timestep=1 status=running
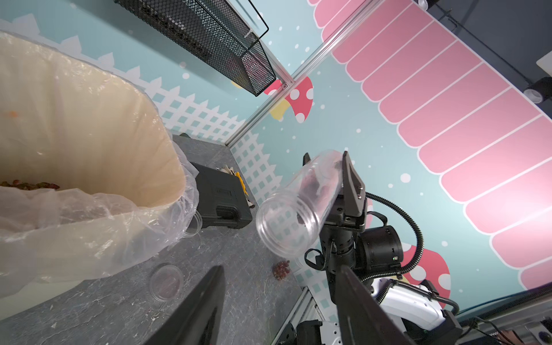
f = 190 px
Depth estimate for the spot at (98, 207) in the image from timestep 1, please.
Approx. 6.4 inches

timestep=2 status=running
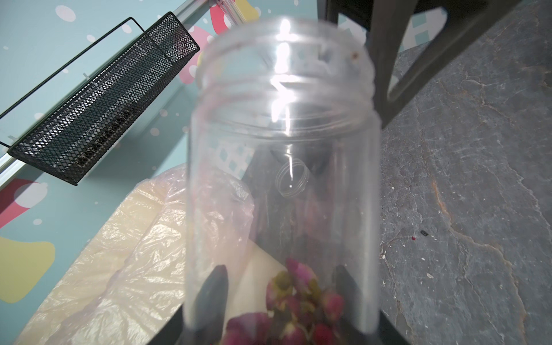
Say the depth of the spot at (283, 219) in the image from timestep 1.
Approx. 6.2 inches

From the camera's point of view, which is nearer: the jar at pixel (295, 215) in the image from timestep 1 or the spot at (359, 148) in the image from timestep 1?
The jar at pixel (295, 215) in the image from timestep 1

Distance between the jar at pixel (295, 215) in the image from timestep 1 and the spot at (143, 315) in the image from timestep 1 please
Approx. 15.9 inches

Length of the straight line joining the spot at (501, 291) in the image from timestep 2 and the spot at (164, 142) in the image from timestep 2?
Approx. 27.6 inches

